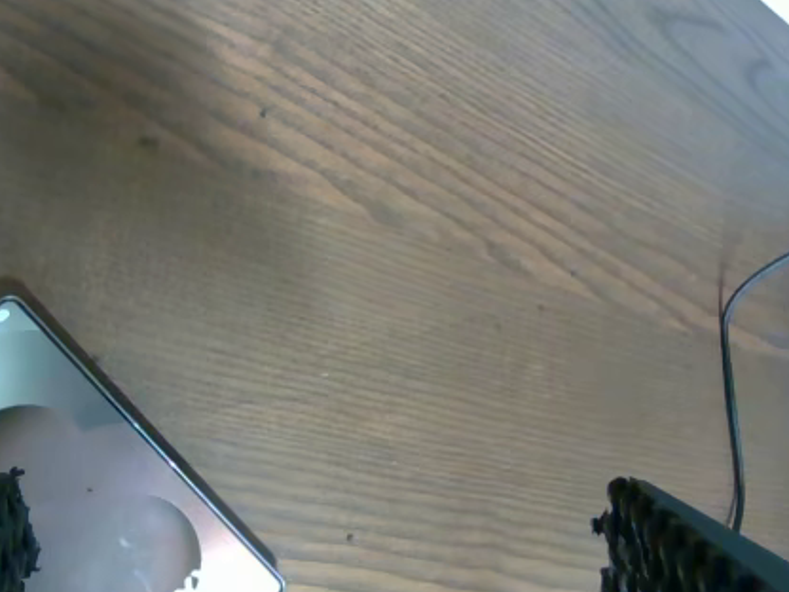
The phone at (0, 405), left or right of the fingertips, and how much? In centimetres, please. Format: JSON Positive means right.
Answer: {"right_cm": -11.7}
How much farther forward along the tool axis is the phone at (0, 405) than the fingertips? In centimetres, please. Format: JSON
Answer: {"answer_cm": 10.7}
